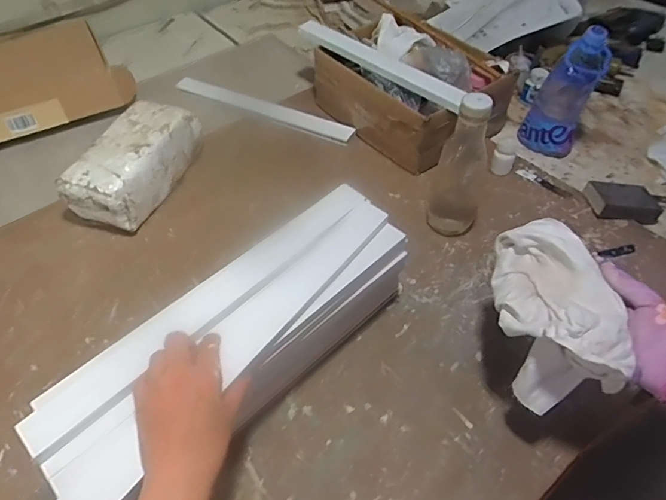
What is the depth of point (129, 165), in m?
0.741
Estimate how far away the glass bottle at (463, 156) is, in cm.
65.8
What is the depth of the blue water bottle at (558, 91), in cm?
80.9
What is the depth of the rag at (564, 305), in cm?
49.2
